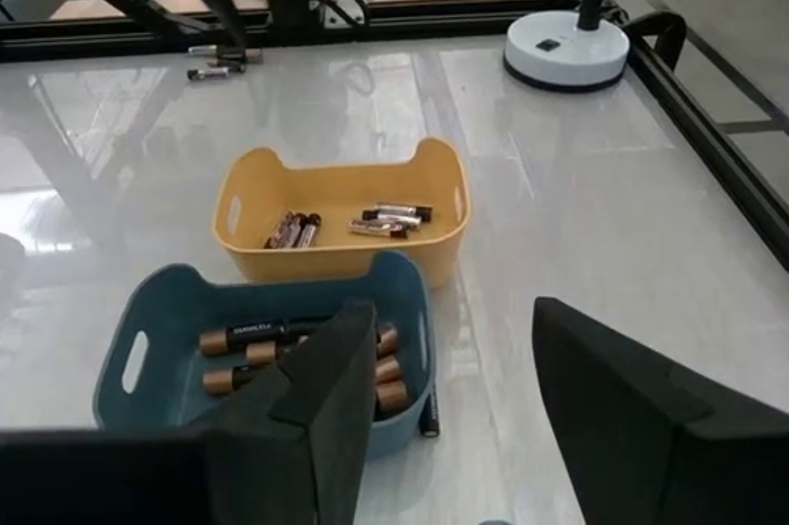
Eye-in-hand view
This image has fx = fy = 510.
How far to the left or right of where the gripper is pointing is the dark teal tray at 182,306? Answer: Best guess: 139 mm left.
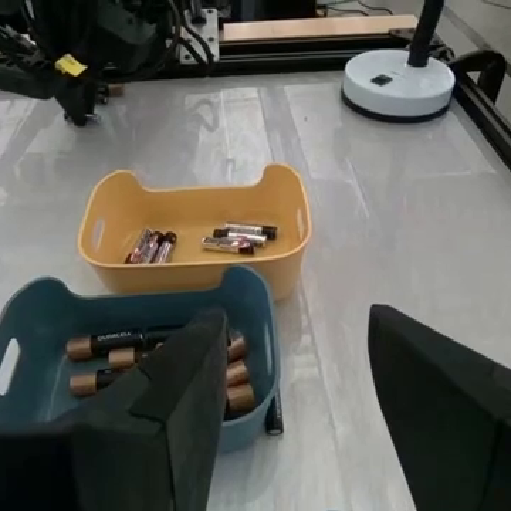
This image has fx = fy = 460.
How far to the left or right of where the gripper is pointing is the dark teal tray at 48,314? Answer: Best guess: 141 mm left.
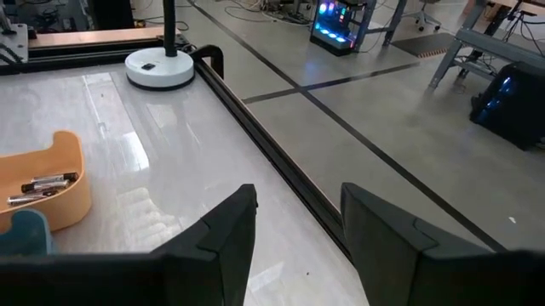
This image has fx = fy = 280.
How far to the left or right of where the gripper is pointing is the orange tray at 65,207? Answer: Best guess: 212 mm left.
